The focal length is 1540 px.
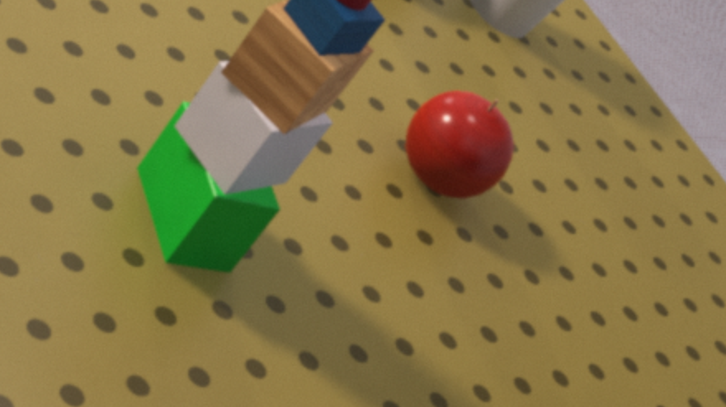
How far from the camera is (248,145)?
0.832 meters

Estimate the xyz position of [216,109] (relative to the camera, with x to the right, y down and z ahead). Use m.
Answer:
(-0.080, -0.052, 0.843)

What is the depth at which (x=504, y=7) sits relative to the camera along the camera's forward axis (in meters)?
1.313

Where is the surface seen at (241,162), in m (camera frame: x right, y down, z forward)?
(-0.066, -0.022, 0.837)

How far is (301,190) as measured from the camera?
1000 millimetres

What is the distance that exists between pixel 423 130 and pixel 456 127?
2.4cm

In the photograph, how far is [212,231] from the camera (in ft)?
2.839

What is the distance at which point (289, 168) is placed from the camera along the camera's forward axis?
2.869 ft

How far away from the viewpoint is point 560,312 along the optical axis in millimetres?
1077

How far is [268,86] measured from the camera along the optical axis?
820 mm

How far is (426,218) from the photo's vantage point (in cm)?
106.2

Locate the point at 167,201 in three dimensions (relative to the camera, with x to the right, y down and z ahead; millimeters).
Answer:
(-112, -1, 883)

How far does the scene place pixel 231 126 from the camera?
2.748 ft

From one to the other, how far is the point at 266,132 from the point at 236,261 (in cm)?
10.3
